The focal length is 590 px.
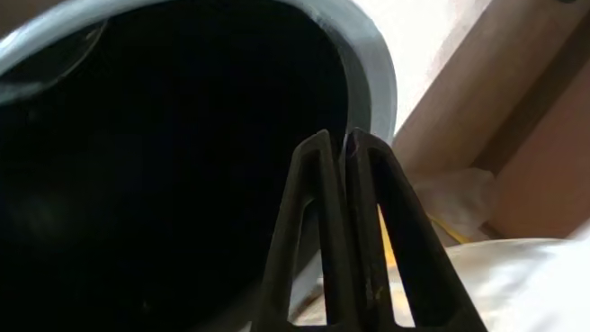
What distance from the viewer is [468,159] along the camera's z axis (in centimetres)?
106.2

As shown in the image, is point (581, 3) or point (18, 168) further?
point (581, 3)

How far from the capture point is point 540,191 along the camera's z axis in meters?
1.011

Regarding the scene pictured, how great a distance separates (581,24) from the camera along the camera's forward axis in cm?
100.1

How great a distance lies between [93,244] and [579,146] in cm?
85.2

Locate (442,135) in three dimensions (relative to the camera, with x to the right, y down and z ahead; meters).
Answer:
(0.235, -0.048, 0.959)

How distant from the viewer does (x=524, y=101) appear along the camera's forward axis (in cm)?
104.4

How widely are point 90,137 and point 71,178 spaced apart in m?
0.040

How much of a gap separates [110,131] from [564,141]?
0.813m

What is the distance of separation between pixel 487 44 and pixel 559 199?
0.994ft

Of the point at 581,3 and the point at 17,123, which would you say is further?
the point at 581,3

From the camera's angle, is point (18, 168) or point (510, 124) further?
point (510, 124)

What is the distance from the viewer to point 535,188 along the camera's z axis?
1015 mm

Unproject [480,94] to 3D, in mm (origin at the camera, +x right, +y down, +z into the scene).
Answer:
(298, -114, 961)

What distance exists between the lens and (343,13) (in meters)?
0.215

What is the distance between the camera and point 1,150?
0.414 m

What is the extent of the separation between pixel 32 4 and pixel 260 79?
196 mm

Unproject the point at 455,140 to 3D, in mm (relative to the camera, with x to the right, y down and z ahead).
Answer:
(267, -41, 997)

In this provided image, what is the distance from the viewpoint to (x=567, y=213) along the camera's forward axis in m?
0.980

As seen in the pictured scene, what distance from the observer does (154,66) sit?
427mm

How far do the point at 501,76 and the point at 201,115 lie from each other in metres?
0.703
